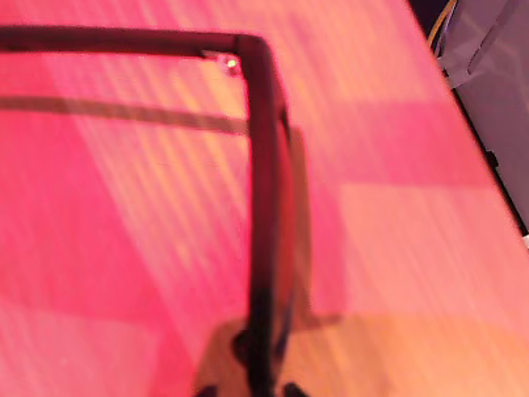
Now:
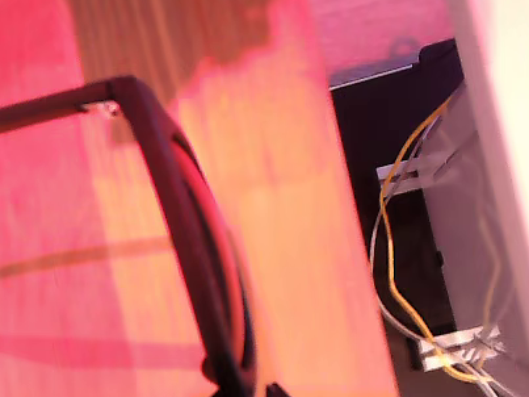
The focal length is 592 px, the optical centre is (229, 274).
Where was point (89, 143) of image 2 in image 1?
[61, 79]
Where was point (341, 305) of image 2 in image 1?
[450, 205]
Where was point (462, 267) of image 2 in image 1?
[521, 162]
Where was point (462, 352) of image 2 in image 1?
out of view
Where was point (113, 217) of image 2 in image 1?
[115, 167]
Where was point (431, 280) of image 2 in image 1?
hidden
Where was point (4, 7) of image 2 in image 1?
out of view
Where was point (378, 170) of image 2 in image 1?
hidden
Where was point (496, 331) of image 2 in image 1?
out of view
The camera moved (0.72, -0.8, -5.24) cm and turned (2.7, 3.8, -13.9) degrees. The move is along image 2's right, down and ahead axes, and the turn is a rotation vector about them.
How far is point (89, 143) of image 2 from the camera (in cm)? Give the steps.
Match in image 1: (61, 79)
Lens distortion: small
Corrected for the turn = (61, 79) rotated by (-2.7, -3.8, 13.9) degrees = (70, 67)
Parallax in y = 67 − 143 = -76 px
Pixels from centre = 67 − 274 = -207 px
Depth = (focal length × move down − pixels from centre × move ahead) / parallax = (592 × (-0.8) − (-207) × (-5.24)) / (-76) = (-473.6 − 1084.68) / (-76) = -1558.28 / (-76) = 20.5 cm
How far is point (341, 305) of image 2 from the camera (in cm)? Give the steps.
Match in image 1: (450, 205)
Lens distortion: small
Corrected for the turn = (450, 205) rotated by (-2.7, -3.8, 13.9) degrees = (413, 283)
Parallax in x = 413 − 341 = 72 px
Pixels from centre = 413 − 229 = 184 px
Depth = (focal length × move right − pixels from centre × move ahead) / parallax = (592 × 0.72 − 184 × (-5.24)) / 72 = (426.24 − (-964.16)) / 72 = 1390.4 / 72 = 19.3 cm
